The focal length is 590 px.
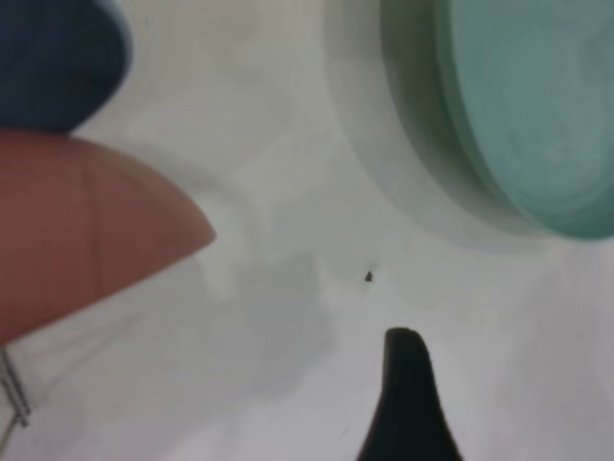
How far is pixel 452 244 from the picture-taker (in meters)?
0.298

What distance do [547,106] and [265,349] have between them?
193mm

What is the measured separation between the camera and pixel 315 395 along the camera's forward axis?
0.873 ft

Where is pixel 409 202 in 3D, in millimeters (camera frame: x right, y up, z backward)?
(47, 17, -287)

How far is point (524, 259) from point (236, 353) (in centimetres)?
16.5

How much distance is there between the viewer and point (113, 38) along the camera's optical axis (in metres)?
0.225

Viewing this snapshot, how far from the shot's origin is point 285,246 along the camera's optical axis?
0.851ft

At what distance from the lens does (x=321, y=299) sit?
0.267 metres

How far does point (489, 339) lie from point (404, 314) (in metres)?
0.055

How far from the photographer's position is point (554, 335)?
32.8 centimetres

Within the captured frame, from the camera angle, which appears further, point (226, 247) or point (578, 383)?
point (578, 383)

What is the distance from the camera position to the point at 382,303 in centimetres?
28.1

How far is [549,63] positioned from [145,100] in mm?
207

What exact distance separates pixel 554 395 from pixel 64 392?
25.2 cm

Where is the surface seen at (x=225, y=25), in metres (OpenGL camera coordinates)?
(-0.037, 0.089, -0.247)

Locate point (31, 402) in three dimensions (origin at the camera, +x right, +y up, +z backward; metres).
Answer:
(-0.103, -0.061, -0.217)

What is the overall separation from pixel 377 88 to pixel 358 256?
0.263ft

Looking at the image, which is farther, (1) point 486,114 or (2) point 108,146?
(1) point 486,114

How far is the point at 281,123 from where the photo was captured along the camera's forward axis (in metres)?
0.258

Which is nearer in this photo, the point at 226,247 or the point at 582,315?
the point at 226,247

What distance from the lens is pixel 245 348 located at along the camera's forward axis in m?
0.252
